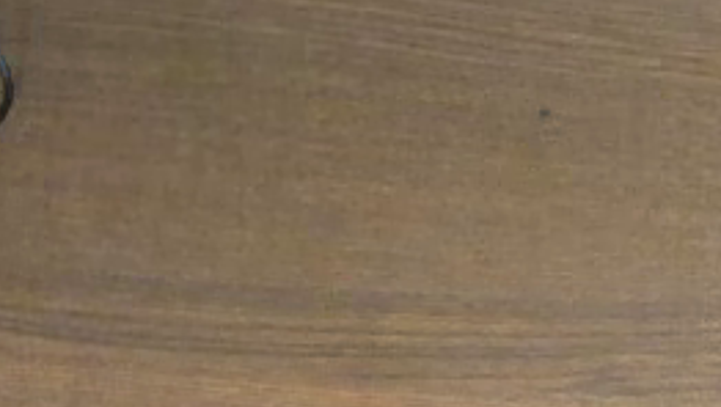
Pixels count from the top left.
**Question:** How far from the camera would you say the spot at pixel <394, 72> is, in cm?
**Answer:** The depth of the spot at pixel <394, 72> is 47.5 cm.

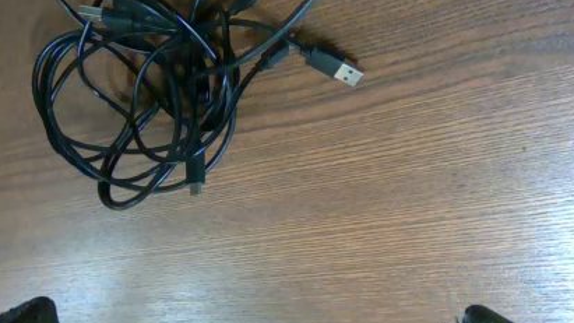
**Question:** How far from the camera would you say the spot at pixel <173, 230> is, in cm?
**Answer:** The depth of the spot at pixel <173, 230> is 31.6 cm.

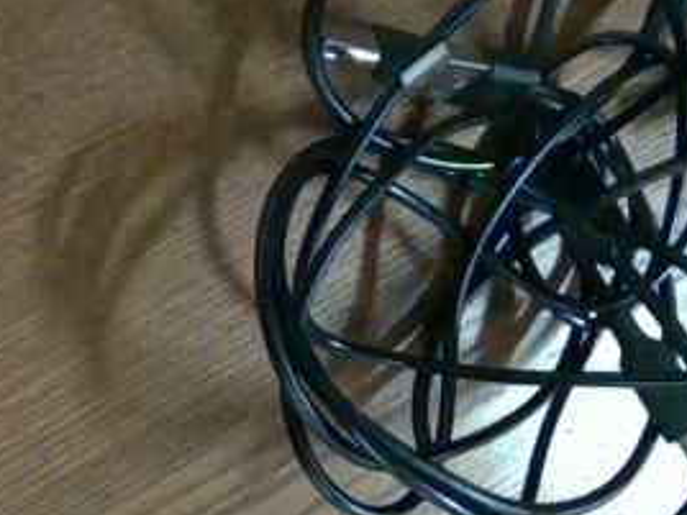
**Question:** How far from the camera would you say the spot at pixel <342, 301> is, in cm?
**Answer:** The depth of the spot at pixel <342, 301> is 20.1 cm.

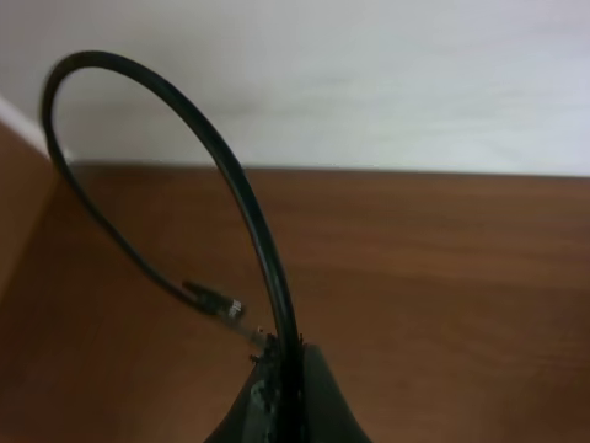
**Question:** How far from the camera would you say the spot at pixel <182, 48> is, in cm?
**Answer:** The depth of the spot at pixel <182, 48> is 44.3 cm.

